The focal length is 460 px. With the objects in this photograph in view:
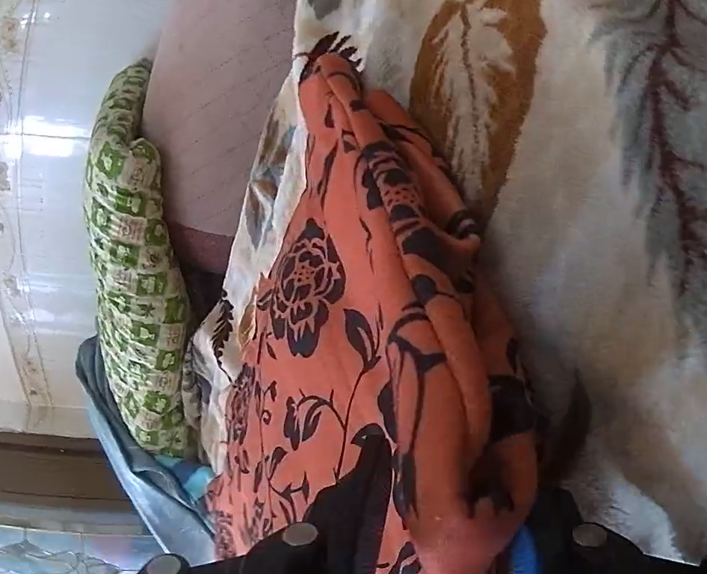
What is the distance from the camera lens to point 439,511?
8.1 centimetres

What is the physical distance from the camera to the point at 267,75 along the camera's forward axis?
0.497m

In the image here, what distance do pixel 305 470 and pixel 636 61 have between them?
0.222m

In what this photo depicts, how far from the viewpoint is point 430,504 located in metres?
0.082

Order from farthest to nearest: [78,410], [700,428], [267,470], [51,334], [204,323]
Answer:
[78,410], [51,334], [204,323], [267,470], [700,428]

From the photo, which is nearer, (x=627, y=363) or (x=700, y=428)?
(x=700, y=428)

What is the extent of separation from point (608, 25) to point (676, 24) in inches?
0.89

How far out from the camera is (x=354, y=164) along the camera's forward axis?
0.573 ft

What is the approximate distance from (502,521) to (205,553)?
745mm

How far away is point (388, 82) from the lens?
0.257 meters

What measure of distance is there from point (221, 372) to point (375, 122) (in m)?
0.503

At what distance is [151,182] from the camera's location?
55.1cm

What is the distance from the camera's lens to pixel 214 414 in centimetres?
64.9

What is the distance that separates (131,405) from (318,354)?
0.607m

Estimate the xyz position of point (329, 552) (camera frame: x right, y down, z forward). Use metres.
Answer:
(-0.006, 0.049, 0.076)

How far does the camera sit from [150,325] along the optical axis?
0.616 meters

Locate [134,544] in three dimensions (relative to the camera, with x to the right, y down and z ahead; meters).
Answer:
(-0.670, 0.707, 1.072)

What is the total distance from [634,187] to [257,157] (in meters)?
0.437

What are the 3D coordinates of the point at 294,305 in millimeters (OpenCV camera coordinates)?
(-31, 10, 245)

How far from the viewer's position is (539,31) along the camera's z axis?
145mm

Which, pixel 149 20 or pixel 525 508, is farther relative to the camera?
pixel 149 20

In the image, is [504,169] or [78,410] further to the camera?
[78,410]

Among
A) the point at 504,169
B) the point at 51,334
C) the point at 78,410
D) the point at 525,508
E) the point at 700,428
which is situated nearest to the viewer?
the point at 700,428
